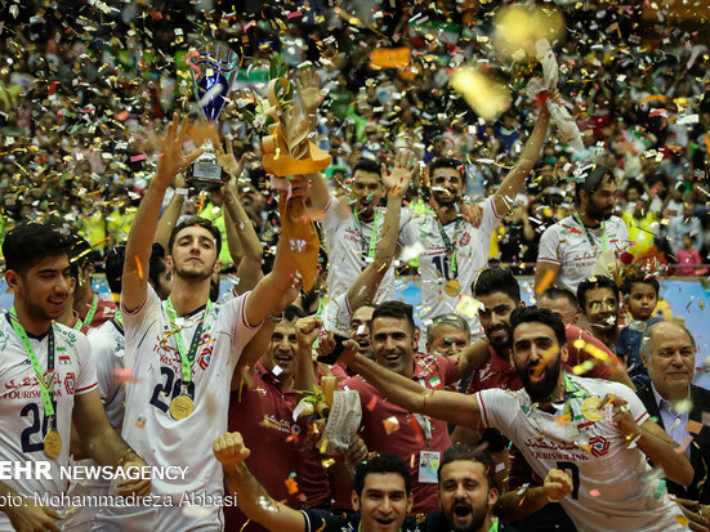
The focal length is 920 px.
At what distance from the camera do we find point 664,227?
382 inches

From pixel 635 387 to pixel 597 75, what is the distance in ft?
21.5

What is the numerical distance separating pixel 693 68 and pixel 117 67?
6970mm

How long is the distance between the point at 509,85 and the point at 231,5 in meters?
3.57

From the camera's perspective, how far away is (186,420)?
4.09 meters

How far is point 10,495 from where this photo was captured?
12.0ft

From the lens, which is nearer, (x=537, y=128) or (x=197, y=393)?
(x=197, y=393)

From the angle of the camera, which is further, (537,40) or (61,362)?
(537,40)

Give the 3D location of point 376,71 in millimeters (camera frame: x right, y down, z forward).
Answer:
(271, -2410, 11440)

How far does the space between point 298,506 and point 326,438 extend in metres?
0.46

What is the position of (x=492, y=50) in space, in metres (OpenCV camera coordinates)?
(1.64, -2.57, 11.03)

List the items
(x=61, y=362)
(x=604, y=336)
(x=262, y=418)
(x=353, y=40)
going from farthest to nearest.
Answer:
1. (x=353, y=40)
2. (x=604, y=336)
3. (x=262, y=418)
4. (x=61, y=362)

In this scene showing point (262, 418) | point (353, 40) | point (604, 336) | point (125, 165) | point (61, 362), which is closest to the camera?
point (61, 362)

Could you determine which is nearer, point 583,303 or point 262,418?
point 262,418

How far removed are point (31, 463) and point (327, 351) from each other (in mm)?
1359

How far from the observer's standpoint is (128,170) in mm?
9744

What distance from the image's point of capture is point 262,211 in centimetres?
964

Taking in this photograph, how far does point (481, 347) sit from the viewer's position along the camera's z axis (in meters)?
5.41

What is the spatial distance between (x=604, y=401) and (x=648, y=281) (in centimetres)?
248

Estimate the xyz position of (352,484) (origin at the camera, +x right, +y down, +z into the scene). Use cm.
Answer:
(-1, 115, 486)

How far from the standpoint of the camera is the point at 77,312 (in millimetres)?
5758

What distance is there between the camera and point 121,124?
981 cm

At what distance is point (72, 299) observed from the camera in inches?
219
